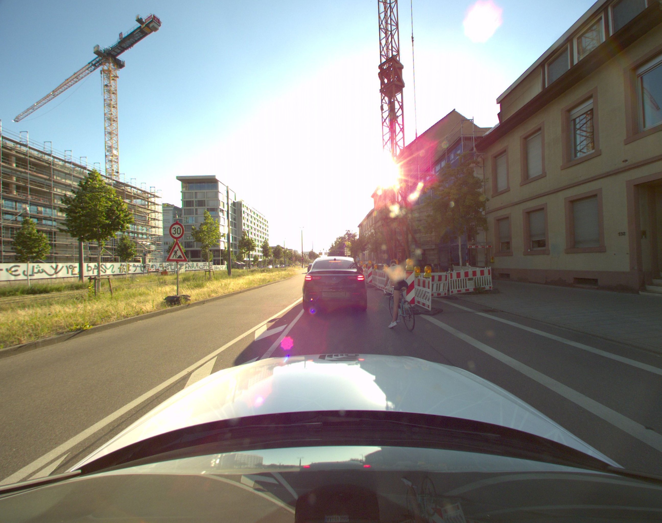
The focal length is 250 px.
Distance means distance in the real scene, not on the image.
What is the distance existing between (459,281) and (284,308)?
8.05 meters

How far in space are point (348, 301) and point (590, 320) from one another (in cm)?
594

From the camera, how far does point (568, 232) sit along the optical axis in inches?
412

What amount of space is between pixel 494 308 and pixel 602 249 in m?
5.28

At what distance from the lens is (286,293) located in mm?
12364

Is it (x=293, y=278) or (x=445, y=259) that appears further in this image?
(x=293, y=278)

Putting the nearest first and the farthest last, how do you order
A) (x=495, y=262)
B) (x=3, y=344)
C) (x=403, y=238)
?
(x=3, y=344) → (x=495, y=262) → (x=403, y=238)

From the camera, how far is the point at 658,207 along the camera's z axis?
8.18 m

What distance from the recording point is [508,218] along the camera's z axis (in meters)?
14.1

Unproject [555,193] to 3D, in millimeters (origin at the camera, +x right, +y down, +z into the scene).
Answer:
(9741, -2926, 10998)

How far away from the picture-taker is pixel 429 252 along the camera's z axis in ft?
53.7

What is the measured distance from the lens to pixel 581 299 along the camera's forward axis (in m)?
8.02

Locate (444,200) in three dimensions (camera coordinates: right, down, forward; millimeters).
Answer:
(4983, -2687, 11383)

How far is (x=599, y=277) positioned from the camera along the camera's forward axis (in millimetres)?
9269

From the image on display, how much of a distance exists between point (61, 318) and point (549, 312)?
12798 millimetres

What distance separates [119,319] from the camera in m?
6.37

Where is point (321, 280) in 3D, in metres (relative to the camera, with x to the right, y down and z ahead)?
(-0.40, 0.57, 7.11)

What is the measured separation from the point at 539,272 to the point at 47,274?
5416 cm

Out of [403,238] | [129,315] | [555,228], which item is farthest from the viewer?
[403,238]

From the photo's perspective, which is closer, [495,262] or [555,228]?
[555,228]

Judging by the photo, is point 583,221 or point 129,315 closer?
point 129,315

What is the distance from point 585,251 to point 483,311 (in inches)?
241

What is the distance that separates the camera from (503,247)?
1490cm
